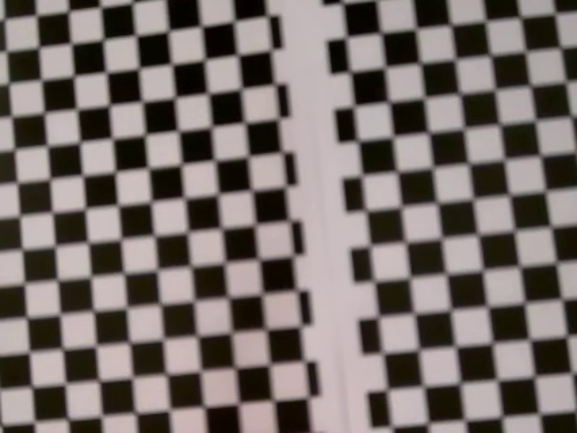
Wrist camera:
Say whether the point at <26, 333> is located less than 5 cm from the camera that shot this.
No
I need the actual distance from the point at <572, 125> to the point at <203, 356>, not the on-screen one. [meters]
They're about 0.081 m apart.
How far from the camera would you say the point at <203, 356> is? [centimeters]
About 8.7 cm.
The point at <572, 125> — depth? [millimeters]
Approximately 91 mm.
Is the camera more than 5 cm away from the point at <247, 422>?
Yes
